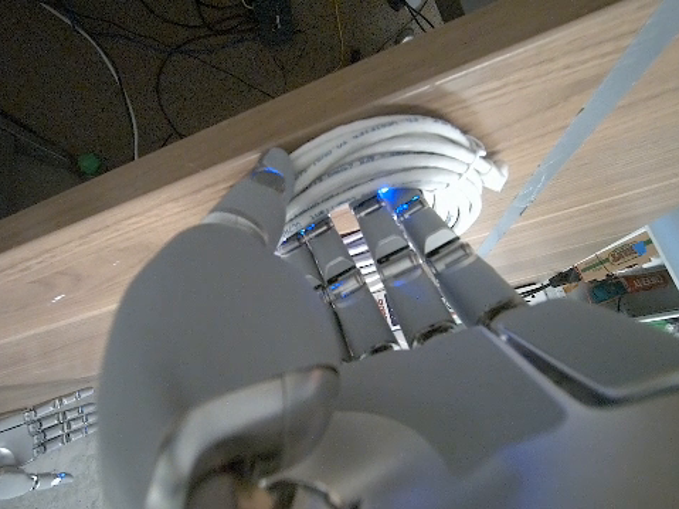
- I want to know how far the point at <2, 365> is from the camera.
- Somewhere near 351 millimetres.
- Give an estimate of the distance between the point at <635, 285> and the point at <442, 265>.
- I'd say 2579 millimetres.
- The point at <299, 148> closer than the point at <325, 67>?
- yes
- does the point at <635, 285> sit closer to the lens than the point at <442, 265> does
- no
